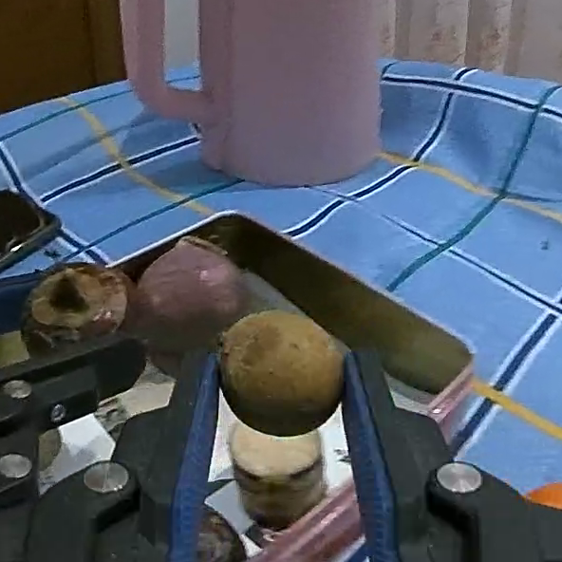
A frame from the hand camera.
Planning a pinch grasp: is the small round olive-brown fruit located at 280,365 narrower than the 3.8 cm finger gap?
Yes.
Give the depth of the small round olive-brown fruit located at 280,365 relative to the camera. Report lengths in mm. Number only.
109
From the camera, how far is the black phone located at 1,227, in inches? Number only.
13.9
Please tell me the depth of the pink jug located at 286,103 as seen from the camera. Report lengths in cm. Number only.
38.8
